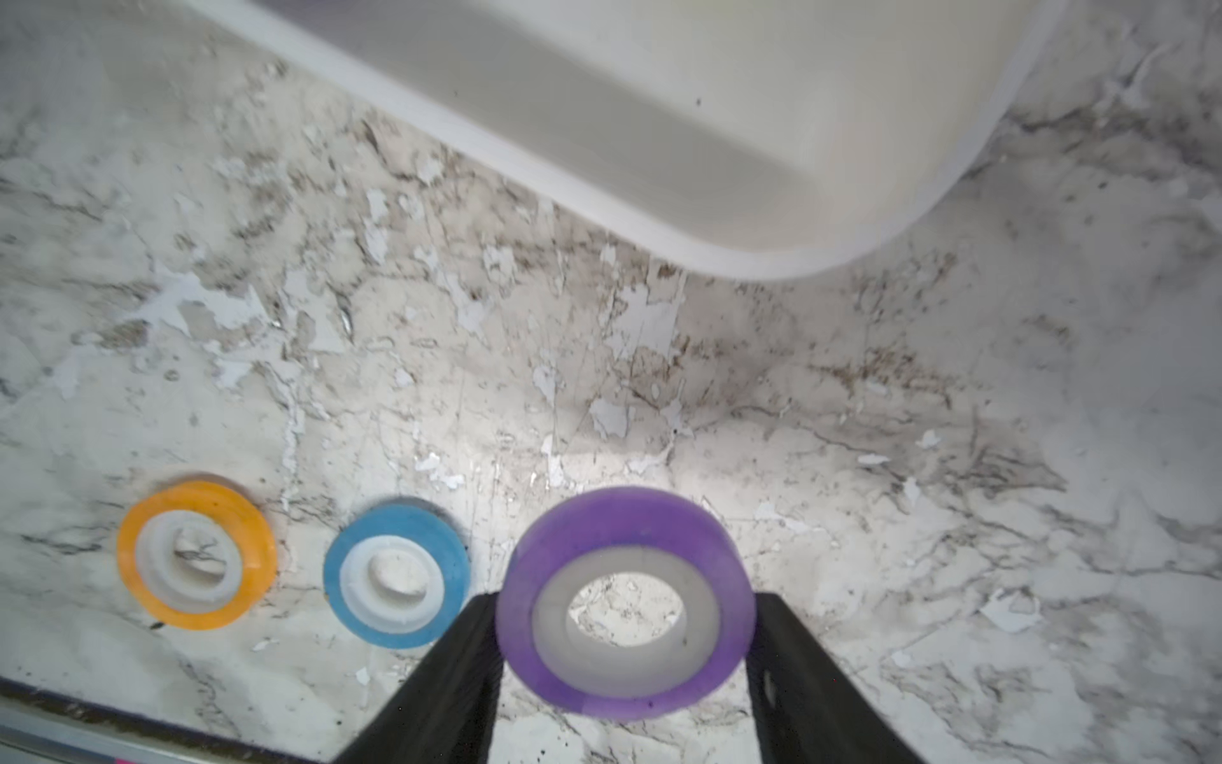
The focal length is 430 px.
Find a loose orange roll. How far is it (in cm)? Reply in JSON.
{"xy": [133, 554], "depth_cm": 16.0}
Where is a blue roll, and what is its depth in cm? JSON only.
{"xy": [397, 519], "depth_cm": 16.2}
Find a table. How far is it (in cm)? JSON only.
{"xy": [859, 463], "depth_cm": 16.5}
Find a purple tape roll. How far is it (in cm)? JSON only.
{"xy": [622, 521], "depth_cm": 7.8}
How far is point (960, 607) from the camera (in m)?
0.176
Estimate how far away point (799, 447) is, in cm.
16.4
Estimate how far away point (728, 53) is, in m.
0.136
